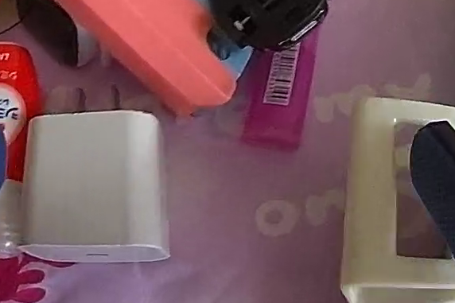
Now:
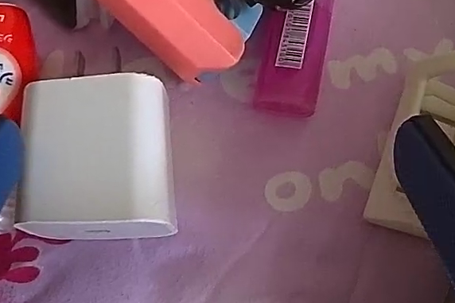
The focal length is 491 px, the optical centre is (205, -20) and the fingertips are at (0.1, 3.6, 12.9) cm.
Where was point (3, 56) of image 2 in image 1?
[9, 92]
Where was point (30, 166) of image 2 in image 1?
[34, 194]
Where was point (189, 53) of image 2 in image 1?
[184, 91]
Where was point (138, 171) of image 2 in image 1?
[135, 199]
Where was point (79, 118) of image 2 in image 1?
[79, 150]
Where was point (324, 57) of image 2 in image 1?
[309, 94]
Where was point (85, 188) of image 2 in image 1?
[85, 214]
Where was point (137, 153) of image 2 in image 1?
[133, 183]
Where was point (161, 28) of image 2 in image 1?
[158, 68]
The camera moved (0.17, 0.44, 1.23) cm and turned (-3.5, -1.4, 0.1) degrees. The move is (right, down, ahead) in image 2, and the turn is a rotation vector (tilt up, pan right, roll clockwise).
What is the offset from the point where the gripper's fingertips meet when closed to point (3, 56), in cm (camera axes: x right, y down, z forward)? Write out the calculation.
Same point in image 1: (9, 92)
Lens distortion: too large to triangulate
Estimated depth: about 14.5 cm
Right of the camera: about -6.4 cm
Down from the camera: about 2.4 cm
From the fingertips = (right, down, depth) - fingertips = (-6.4, 2.4, 14.5) - (0.1, 3.6, 12.9) = (-6.5, -1.2, 1.6) cm
Between the fingers? no
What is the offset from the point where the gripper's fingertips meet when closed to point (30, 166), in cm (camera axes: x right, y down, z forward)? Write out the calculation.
Same point in image 1: (34, 194)
Lens distortion: too large to triangulate
Estimated depth: about 11.5 cm
Right of the camera: about -4.5 cm
Down from the camera: about 4.8 cm
From the fingertips = (right, down, depth) - fingertips = (-4.5, 4.8, 11.5) - (0.1, 3.6, 12.9) = (-4.6, 1.2, -1.4) cm
Between the fingers? maybe
